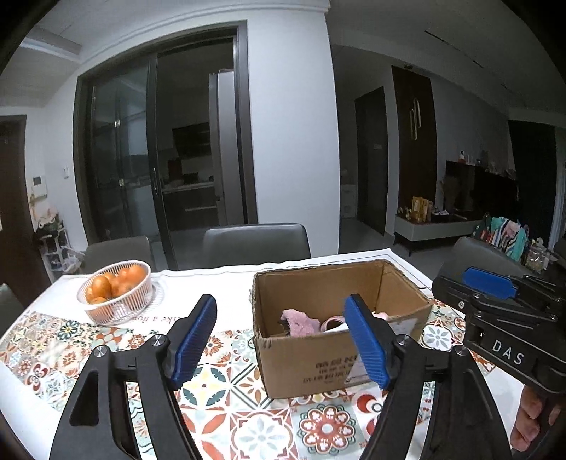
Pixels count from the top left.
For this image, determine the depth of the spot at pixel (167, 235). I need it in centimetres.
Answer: 154.9 centimetres, roughly.
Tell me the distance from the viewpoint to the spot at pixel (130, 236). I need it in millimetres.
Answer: The camera is 1525 millimetres from the spot at pixel (130, 236).
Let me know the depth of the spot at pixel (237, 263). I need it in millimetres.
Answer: The camera is 716 millimetres from the spot at pixel (237, 263).
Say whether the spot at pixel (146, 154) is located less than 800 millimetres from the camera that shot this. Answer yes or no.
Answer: no
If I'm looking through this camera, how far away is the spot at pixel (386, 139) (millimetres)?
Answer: It's roughly 2369 millimetres from the lens.
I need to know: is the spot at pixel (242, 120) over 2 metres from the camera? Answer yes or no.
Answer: no
